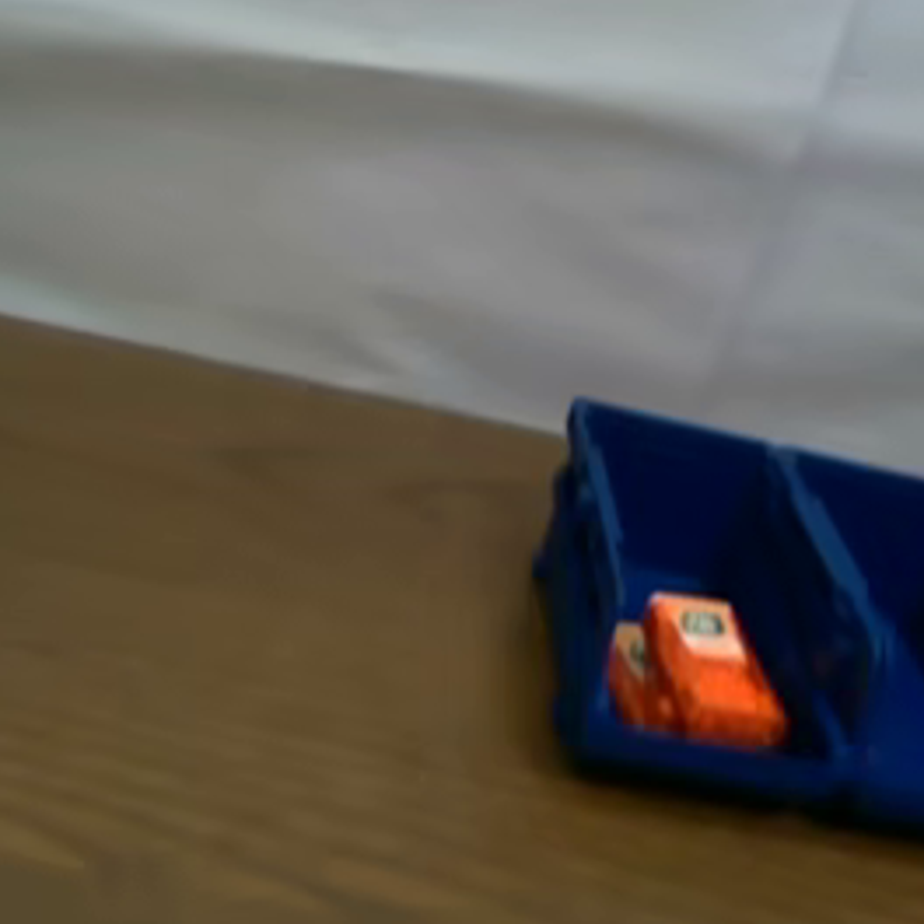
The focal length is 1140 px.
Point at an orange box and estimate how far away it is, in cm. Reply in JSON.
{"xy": [705, 663], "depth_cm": 41.5}
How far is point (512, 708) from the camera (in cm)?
44.0
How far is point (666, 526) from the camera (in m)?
0.53
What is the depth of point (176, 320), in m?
0.63
